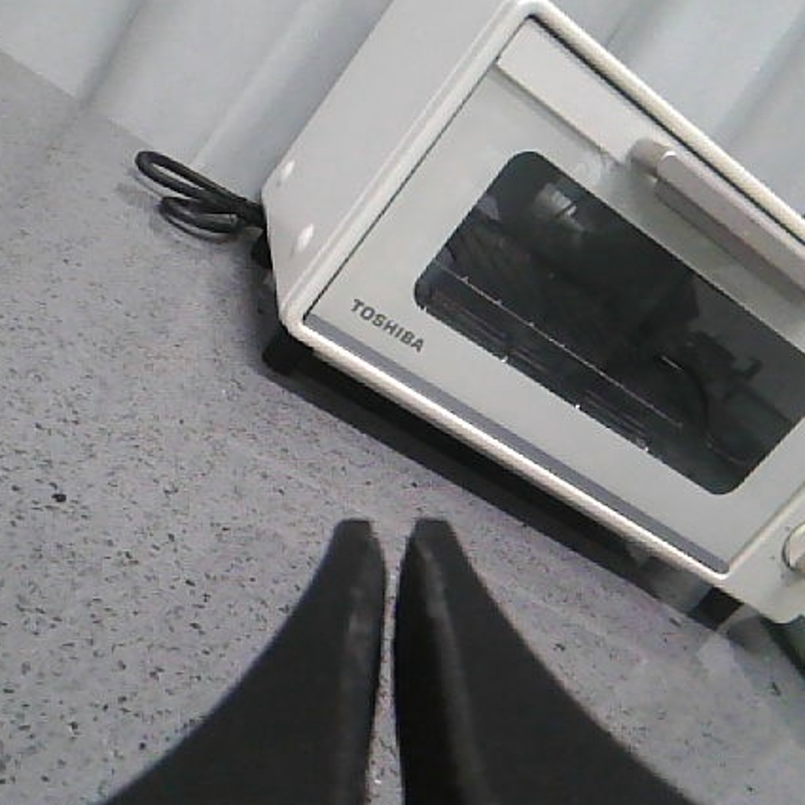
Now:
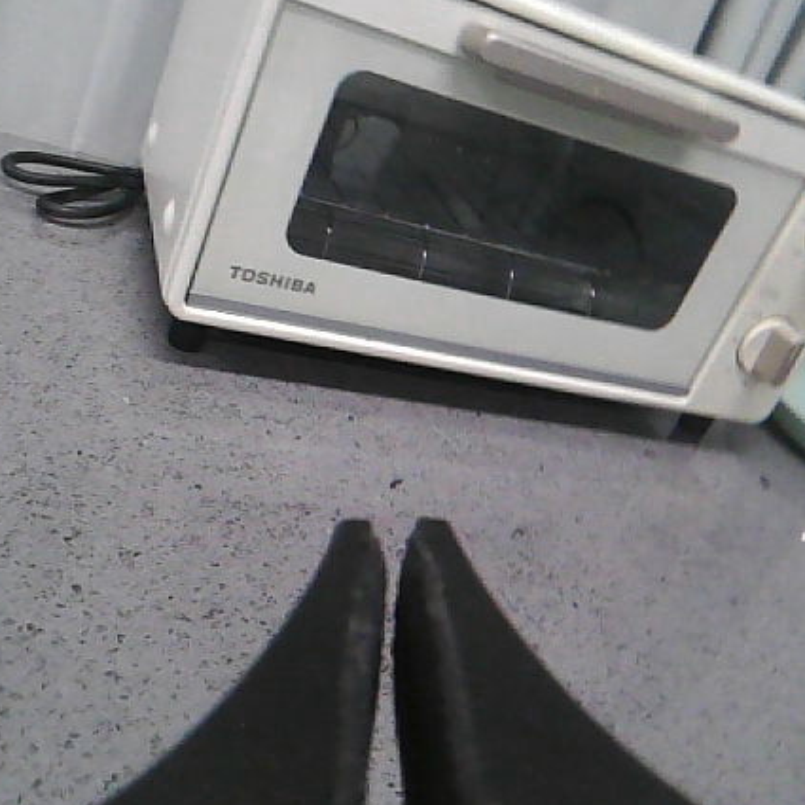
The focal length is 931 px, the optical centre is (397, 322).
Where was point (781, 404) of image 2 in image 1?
[802, 616]
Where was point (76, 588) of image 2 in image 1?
[169, 537]
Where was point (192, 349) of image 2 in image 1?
[281, 371]
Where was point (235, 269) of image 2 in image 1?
[358, 304]
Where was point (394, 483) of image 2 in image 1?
hidden
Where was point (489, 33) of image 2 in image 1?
[668, 151]
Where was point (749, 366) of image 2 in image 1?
[792, 561]
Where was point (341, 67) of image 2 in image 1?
[519, 144]
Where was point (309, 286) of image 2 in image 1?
[417, 342]
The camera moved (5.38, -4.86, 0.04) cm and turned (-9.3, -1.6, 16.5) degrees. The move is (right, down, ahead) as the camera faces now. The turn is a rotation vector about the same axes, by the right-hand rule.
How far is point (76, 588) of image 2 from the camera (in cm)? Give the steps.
In image 1: (169, 537)
Lens distortion: small
Corrected for the turn = (169, 537) rotated by (9.3, 1.6, -16.5) degrees = (249, 433)
Parallax in x = 249 - 76 = 173 px
Pixels from centre = 249 - 397 = -148 px
Depth = (focal length * move right - pixels from centre * move ahead) / parallax = (931 * 5.38 - (-148) * 0.04) / 173 = (5008.78 - (-5.92)) / 173 = 5014.7 / 173 = 29.0 cm
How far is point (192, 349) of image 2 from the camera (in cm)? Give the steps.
In image 1: (281, 371)
Lens distortion: small
Corrected for the turn = (281, 371) rotated by (9.3, 1.6, -16.5) degrees = (304, 249)
Parallax in x = 304 - 192 = 112 px
Pixels from centre = 304 - 397 = -93 px
Depth = (focal length * move right - pixels from centre * move ahead) / parallax = (931 * 5.38 - (-93) * 0.04) / 112 = (5008.78 - (-3.72)) / 112 = 5012.5 / 112 = 44.8 cm
